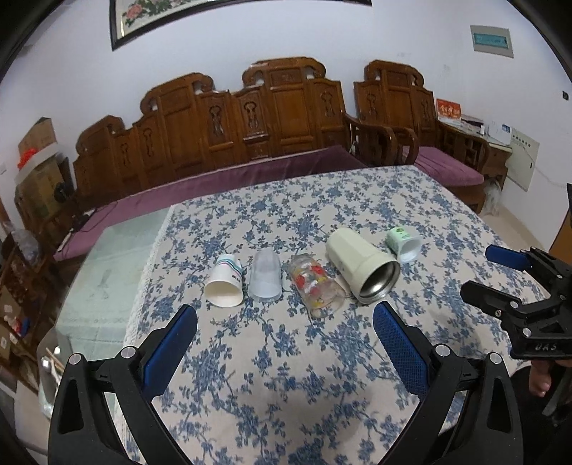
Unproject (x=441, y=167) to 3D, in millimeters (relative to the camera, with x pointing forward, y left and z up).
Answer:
(939, -860, 413)

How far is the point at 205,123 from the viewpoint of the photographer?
1156mm

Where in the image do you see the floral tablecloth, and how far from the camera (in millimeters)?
(286, 376), 281 millimeters

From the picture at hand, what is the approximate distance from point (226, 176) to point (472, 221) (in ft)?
3.79

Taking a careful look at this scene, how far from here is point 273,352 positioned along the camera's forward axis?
0.31 metres

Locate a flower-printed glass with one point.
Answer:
(316,284)

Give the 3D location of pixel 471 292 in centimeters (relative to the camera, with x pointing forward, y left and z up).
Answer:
(11.8, -13.8, -3.7)

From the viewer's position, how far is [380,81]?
1.10 metres

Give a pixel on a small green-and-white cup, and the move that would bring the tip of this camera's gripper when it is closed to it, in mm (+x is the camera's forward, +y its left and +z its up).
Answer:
[404, 242], offset (250, -229, 35)

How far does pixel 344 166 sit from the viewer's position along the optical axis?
1.06m

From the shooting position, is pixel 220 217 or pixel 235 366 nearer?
pixel 235 366

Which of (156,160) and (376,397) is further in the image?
(156,160)

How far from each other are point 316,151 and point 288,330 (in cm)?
118.9

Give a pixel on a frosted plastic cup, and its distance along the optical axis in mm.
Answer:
(265, 274), 412 mm

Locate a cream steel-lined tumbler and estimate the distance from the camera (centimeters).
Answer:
(363, 269), 31.7 centimeters

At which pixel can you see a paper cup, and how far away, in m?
[226,284], 0.356 m

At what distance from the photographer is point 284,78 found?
1077 millimetres

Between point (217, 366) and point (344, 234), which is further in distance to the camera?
point (344, 234)

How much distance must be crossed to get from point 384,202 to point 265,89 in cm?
105.2

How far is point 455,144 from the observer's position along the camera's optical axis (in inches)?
43.05

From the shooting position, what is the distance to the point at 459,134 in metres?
1.02

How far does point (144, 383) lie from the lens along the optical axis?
5.6 centimetres

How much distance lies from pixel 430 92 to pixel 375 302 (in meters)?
1.75
